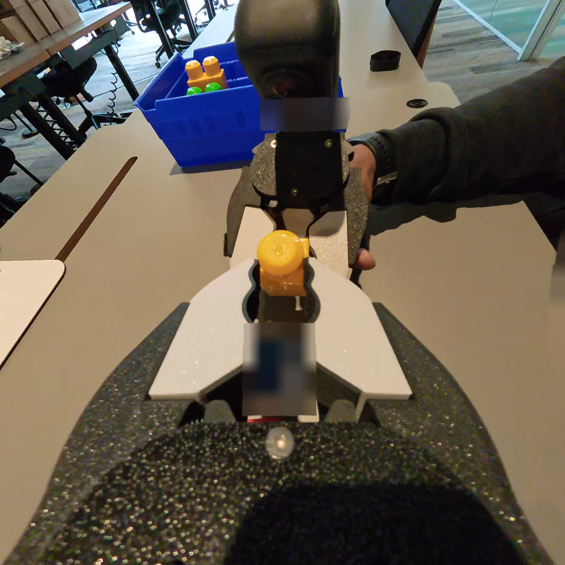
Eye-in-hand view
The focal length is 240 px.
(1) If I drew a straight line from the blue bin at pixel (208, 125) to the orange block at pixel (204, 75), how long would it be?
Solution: My estimate is 6.0 in.
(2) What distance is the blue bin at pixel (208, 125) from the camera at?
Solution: Around 13.8 in.
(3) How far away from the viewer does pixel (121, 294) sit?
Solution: Depth: 11.2 in.
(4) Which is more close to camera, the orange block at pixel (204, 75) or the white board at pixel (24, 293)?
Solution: The white board sits closer.
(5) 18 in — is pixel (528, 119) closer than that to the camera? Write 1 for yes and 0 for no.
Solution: 1
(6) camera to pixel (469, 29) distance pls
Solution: Roughly 99.8 in.
